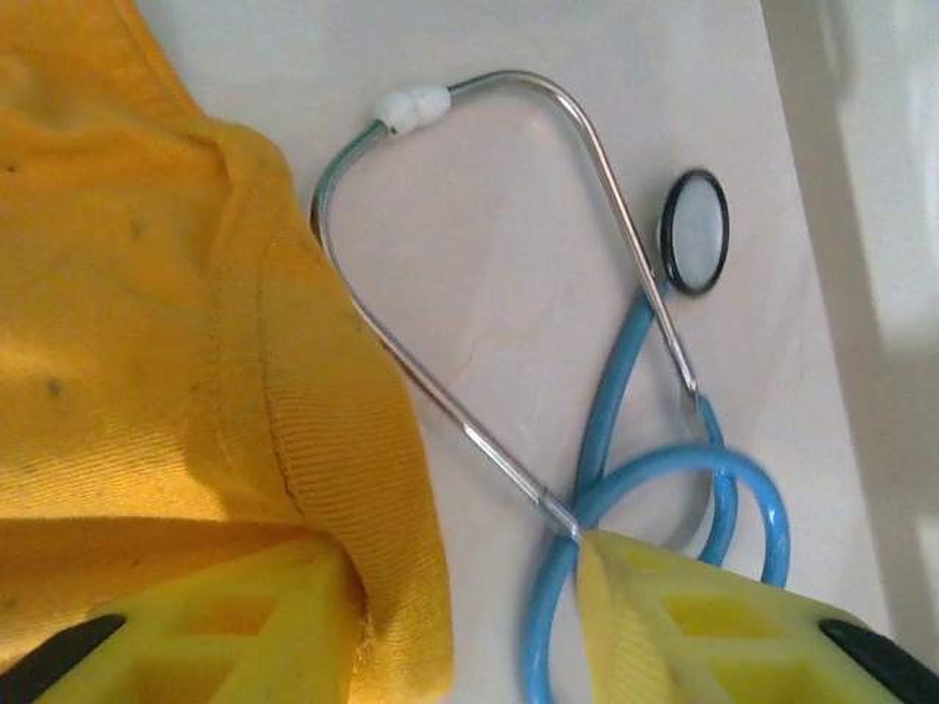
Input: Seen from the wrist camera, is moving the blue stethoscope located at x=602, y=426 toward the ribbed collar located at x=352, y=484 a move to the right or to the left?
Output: left
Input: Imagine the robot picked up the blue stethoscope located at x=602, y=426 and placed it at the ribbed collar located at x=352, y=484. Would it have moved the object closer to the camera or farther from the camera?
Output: closer
